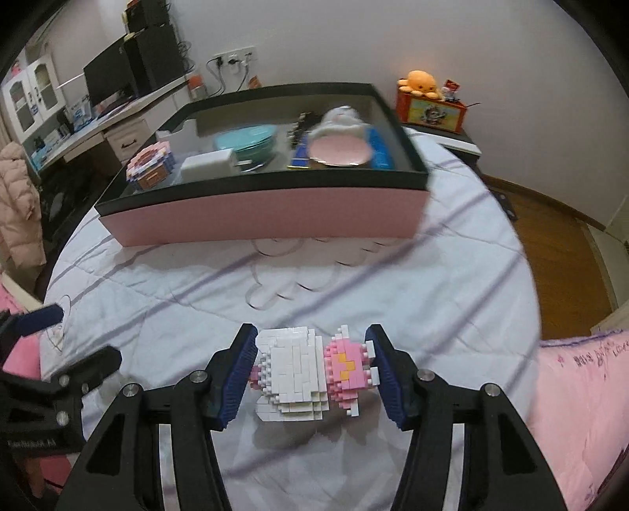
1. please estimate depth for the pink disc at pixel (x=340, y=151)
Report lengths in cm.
In this image, the depth of the pink disc at pixel (x=340, y=151) is roughly 15.1 centimetres.
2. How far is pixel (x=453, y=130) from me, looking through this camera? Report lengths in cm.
From the lens, pixel (x=453, y=130) is about 89.8 centimetres away.
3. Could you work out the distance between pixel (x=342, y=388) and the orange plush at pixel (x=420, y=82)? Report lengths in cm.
The Euclidean distance from pixel (x=342, y=388) to the orange plush at pixel (x=420, y=82) measures 120.3 centimetres.
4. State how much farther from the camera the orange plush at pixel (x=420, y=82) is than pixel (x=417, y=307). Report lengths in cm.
Along the optical axis, the orange plush at pixel (x=420, y=82) is offset behind pixel (x=417, y=307) by 61.2 centimetres.
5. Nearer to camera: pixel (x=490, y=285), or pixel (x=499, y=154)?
Between pixel (x=490, y=285) and pixel (x=499, y=154), the one more in the foreground is pixel (x=490, y=285).
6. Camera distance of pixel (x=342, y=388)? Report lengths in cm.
The depth of pixel (x=342, y=388) is 8.7 centimetres.
